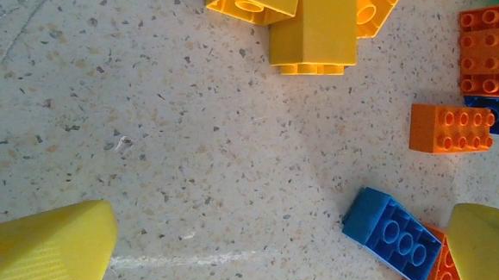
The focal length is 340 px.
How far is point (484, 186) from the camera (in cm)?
27.8
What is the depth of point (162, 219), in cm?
15.3
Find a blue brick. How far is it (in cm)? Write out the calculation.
Location: (395, 234)
Opposite edges: (377, 256), (409, 214)
Apparent size = √((409 − 377)² + (256 − 214)²) = 53 px
True size ≈ 3.1 cm
Depth = focal length × true size ÷ apparent size = 340 × 3.1 ÷ 53 = 19.9 cm
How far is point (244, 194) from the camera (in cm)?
17.2
